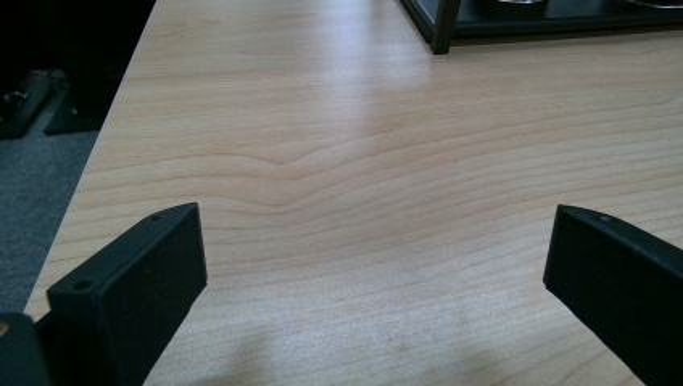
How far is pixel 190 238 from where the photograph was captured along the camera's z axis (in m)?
0.08

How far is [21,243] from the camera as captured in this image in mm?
857

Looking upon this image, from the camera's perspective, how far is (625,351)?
0.227ft

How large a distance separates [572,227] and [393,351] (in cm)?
6.3

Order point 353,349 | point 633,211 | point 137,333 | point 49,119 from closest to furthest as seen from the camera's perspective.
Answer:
1. point 137,333
2. point 353,349
3. point 633,211
4. point 49,119

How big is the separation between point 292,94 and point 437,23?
0.10 metres

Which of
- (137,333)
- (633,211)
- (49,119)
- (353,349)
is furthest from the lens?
(49,119)

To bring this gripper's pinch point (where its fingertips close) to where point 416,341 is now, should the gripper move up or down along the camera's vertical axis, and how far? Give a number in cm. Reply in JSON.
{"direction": "down", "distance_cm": 4.0}

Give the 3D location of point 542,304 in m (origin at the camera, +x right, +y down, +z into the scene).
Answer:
(0.069, 0.038, 0.119)

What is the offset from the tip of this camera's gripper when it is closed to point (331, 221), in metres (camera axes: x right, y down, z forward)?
(-0.014, 0.004, 0.029)

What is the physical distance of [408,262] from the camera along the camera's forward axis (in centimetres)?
13.0

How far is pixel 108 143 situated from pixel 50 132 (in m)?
1.26

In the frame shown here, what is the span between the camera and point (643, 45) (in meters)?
0.23

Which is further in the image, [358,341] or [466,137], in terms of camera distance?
[466,137]

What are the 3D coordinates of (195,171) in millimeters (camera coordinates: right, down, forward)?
(-68, -10, 162)

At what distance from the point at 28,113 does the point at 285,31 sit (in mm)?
1363

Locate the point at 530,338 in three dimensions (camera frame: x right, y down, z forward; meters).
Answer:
(0.061, 0.047, 0.112)

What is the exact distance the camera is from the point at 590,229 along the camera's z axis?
7.7 centimetres

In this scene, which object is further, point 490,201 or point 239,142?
point 239,142

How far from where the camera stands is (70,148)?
1071 millimetres

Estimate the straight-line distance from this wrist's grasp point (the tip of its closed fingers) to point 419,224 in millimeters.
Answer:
36

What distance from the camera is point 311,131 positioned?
0.587ft

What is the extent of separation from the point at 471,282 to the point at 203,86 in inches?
7.08

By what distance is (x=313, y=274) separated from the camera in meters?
0.13

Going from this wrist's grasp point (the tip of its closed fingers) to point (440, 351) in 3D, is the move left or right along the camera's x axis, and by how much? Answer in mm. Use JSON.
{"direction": "right", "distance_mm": 22}

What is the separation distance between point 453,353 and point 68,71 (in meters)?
1.41

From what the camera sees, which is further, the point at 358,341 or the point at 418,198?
the point at 418,198
